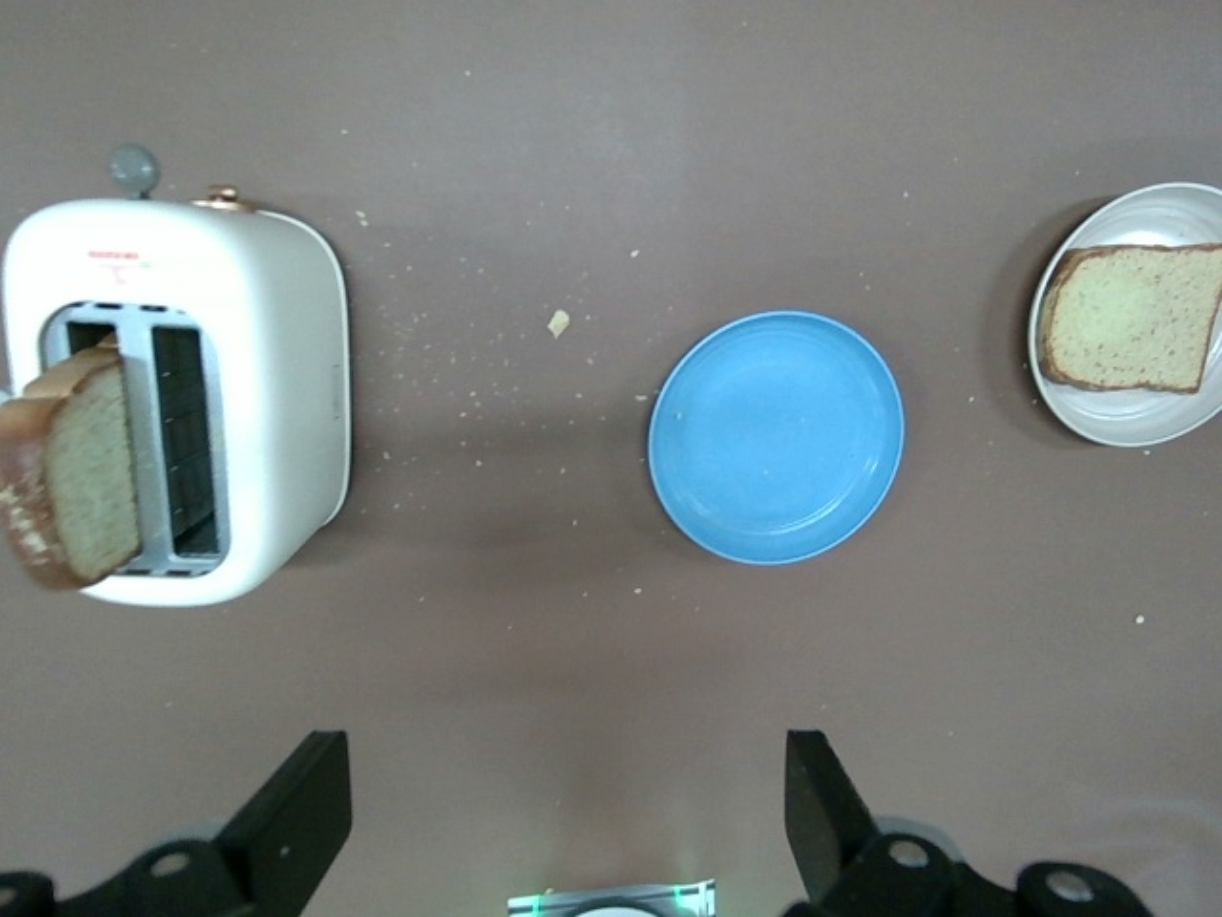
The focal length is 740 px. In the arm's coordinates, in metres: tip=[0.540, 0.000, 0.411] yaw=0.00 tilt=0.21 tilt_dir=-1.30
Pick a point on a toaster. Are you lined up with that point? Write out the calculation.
Toaster: at (218, 295)
Where the gripper would land: (570, 390)
Offset right in the picture ≈ -0.178 m
Offset up in the picture ≈ 0.085 m
Picture right, in the arm's axes = (cos(yaw), sin(yaw)) = (cos(0.00), sin(0.00)) = (1.000, 0.000)
Picture up, in the arm's axes = (-sin(yaw), cos(yaw)) = (0.000, 1.000)
Move = offset right * picture right + offset up * picture up = -0.178 * (1.000, 0.000) + 0.085 * (0.000, 1.000) = (-0.178, 0.085) m
Goal = tip + move = (0.540, 0.000) + (-0.178, 0.085) = (0.362, 0.085) m
Distance to move = sqrt((-0.178)^2 + 0.085^2) = 0.197 m
Lined up (within 0.02 m)? 0.197 >= 0.02, so no
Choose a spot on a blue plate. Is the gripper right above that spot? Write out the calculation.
Blue plate: at (778, 419)
Where the gripper would land: (570, 390)
Offset right in the picture ≈ 0.161 m
Offset up in the picture ≈ -0.026 m
Picture right, in the arm's axes = (cos(yaw), sin(yaw)) = (cos(0.00), sin(0.00)) = (1.000, 0.000)
Picture up, in the arm's axes = (-sin(yaw), cos(yaw)) = (0.000, 1.000)
Move = offset right * picture right + offset up * picture up = 0.161 * (1.000, 0.000) + (-0.026) * (0.000, 1.000) = (0.161, -0.026) m
Goal = tip + move = (0.540, 0.000) + (0.161, -0.026) = (0.701, -0.026) m
Distance to move = sqrt(0.161^2 + (-0.026)^2) = 0.163 m
Lined up (within 0.02 m)? 0.163 >= 0.02, so no
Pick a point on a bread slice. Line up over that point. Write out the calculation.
Bread slice: at (69, 516)
Where the gripper would land: (570, 390)
Offset right in the picture ≈ -0.233 m
Offset up in the picture ≈ -0.010 m
Picture right, in the arm's axes = (cos(yaw), sin(yaw)) = (cos(0.00), sin(0.00)) = (1.000, 0.000)
Picture up, in the arm's axes = (-sin(yaw), cos(yaw)) = (0.000, 1.000)
Move = offset right * picture right + offset up * picture up = -0.233 * (1.000, 0.000) + (-0.010) * (0.000, 1.000) = (-0.233, -0.010) m
Goal = tip + move = (0.540, 0.000) + (-0.233, -0.010) = (0.307, -0.010) m
Distance to move = sqrt((-0.233)^2 + (-0.010)^2) = 0.233 m
Already lined up (within 0.02 m)? 0.233 >= 0.02, so no
